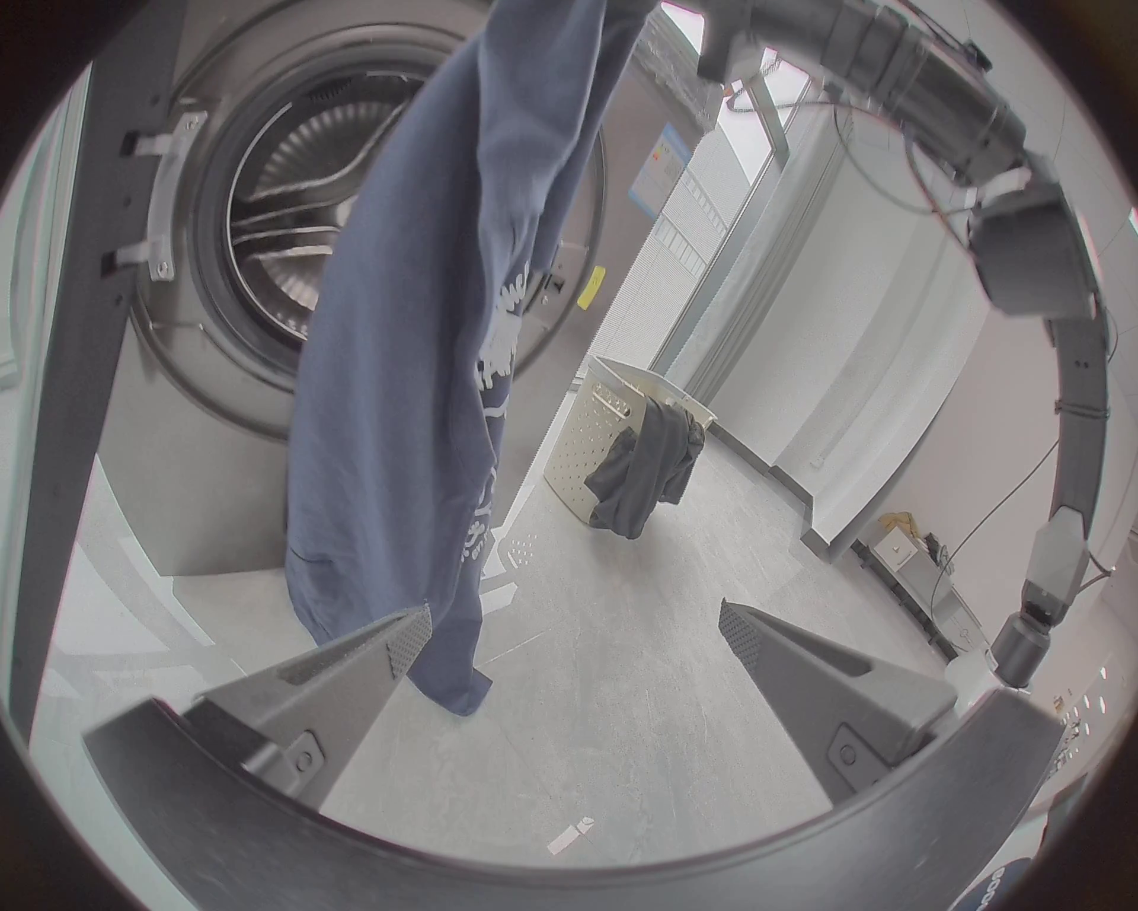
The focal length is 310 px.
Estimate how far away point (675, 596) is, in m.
0.677
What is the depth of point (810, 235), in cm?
157.4
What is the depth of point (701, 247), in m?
1.504
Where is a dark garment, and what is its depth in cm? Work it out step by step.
Location: (646, 470)
Edge pixels: (605, 528), (688, 413)
Size in the image = sqrt((688 - 605)^2 + (528 - 413)^2) = 142 px
Physical size: about 29.6 cm
Depth = focal length * physical size / size in the image = 310 * 29.6 / 142 = 64.6 cm
